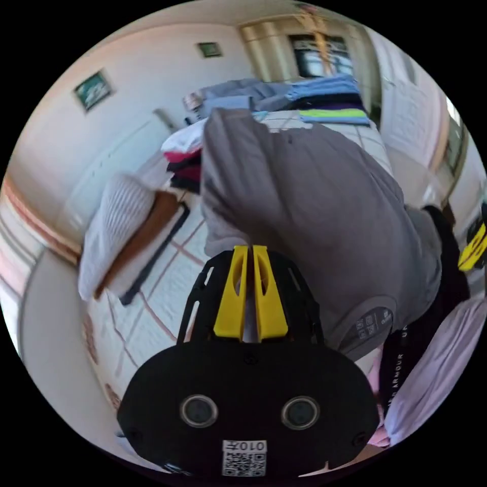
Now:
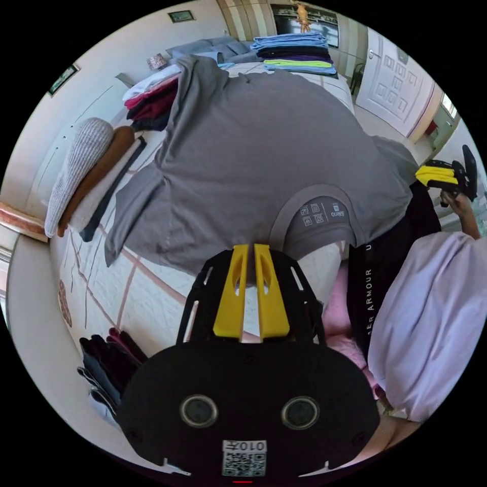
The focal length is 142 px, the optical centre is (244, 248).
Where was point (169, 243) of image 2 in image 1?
hidden
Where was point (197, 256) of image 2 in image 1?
hidden
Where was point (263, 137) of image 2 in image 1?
[323, 235]
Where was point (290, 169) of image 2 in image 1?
[351, 281]
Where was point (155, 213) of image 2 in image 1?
hidden
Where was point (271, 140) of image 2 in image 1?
[331, 241]
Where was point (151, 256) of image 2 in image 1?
hidden
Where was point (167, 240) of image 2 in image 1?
hidden
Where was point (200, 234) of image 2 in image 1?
hidden
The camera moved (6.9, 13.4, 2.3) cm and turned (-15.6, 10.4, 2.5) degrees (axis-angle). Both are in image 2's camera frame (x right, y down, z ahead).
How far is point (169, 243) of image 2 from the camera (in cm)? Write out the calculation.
Match in image 1: hidden, so can't triangulate
Estimated depth ~ 23.7 cm
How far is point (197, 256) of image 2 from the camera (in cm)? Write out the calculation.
Match in image 1: hidden, so can't triangulate
Estimated depth ~ 22.0 cm
